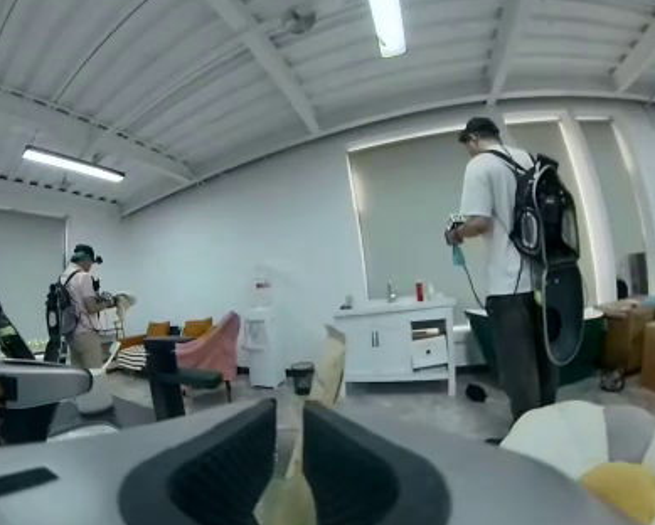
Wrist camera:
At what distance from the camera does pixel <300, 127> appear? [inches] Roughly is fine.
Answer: 108 in
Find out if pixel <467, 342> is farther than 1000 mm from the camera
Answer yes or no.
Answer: yes
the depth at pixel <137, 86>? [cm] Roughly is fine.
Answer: 162 cm
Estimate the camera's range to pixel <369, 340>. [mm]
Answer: 2114 mm
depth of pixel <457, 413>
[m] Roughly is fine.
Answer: 1.64 m
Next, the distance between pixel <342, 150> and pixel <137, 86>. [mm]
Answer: 2201 mm
